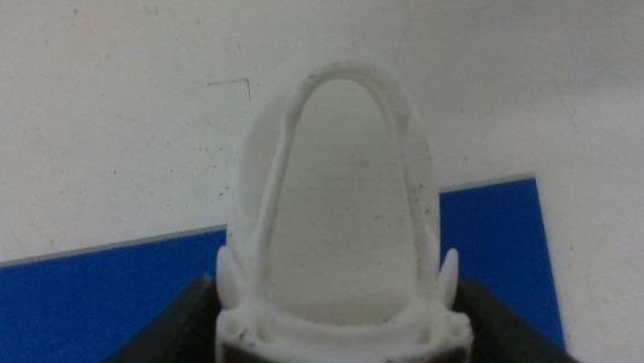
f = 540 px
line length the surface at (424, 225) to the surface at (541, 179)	41 millimetres
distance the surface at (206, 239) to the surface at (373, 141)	72 millimetres
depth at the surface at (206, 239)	177 millimetres
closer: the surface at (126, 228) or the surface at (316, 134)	the surface at (316, 134)
